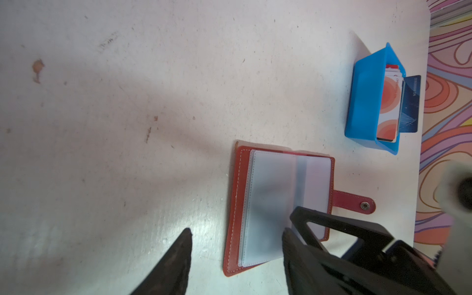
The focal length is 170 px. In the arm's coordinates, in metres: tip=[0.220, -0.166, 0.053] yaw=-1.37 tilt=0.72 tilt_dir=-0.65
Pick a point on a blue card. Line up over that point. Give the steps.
Blue card: at (410, 100)
Where the gripper would land: (205, 212)
Gap right in the picture: about 0.308 m
Gap up in the picture: about 0.109 m
Picture right, in the arm's axes = (cos(yaw), sin(yaw)) = (cos(-1.37), sin(-1.37)) = (0.199, -0.980)
Picture up, in the arm's axes = (-sin(yaw), cos(yaw)) = (0.980, 0.199)
Move = gap right * picture right + gap up * picture up = 0.308 * (0.199, -0.980) + 0.109 * (0.980, 0.199) = (0.168, -0.280) m
New position = tip + move = (0.220, -0.166) + (0.168, -0.280) = (0.388, -0.446) m
Length of the move = sqrt(0.168^2 + (-0.280)^2) = 0.327 m
Already lined up (within 0.02 m)? 0.327 >= 0.02, so no
